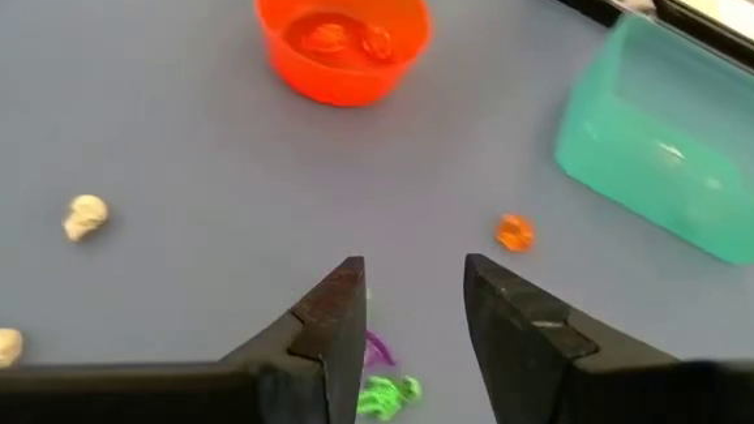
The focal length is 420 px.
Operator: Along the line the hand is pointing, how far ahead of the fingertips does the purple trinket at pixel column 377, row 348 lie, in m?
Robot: 0.092 meters more.
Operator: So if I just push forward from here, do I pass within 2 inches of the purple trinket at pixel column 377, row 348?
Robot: no
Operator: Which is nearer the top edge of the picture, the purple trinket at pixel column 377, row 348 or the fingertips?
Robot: The fingertips are nearer the top of the picture than the purple trinket at pixel column 377, row 348.
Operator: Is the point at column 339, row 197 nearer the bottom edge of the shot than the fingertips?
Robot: No.
